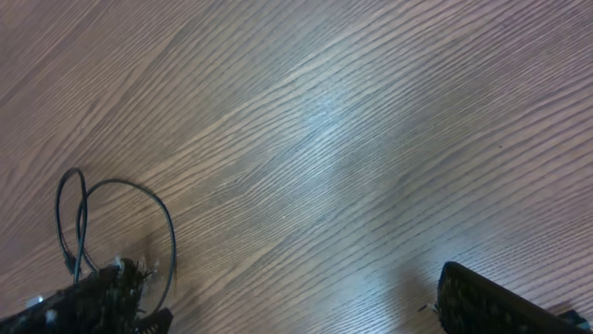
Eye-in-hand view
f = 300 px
### Find the distance between the point at (441,57) and the camera.
A: 0.168m B: 0.092m C: 0.564m D: 0.308m
D

### Estimate the distance from the camera to the point at (400,174).
A: 1.546m B: 0.151m C: 0.713m D: 0.328m
D

### Say the depth of the point at (390,77).
A: 0.219m B: 0.149m C: 0.102m D: 0.320m
D

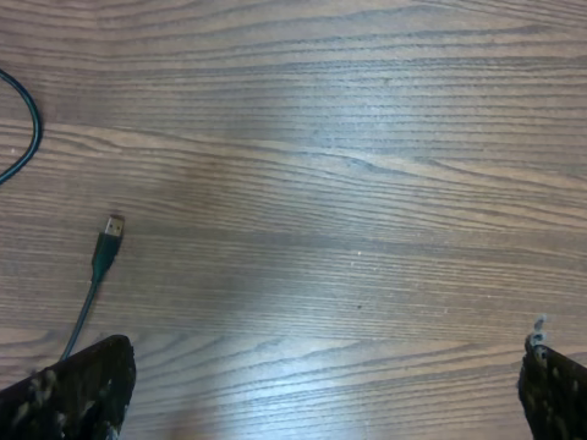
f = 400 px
### Find the distance between the point at (203,401) and the camera.
A: 0.351m B: 0.168m C: 0.730m D: 0.081m
A

### Estimate the distance from the camera to the point at (234,295).
A: 0.336m B: 0.067m C: 0.197m D: 0.115m
A

### Say the depth of the point at (132,185).
A: 0.160m B: 0.319m C: 1.258m D: 0.633m
B

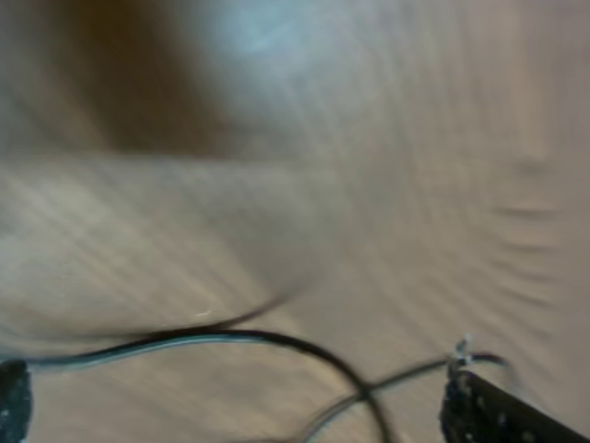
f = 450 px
### Find the distance between the point at (416,197) and the camera.
A: 0.089m B: 0.127m C: 0.180m D: 0.257m
C

### Estimate the distance from the camera to the point at (376,270).
A: 0.428m B: 1.958m C: 0.200m D: 0.916m
C

### Say the depth of the point at (174,222).
A: 0.555m B: 0.280m C: 0.141m
C

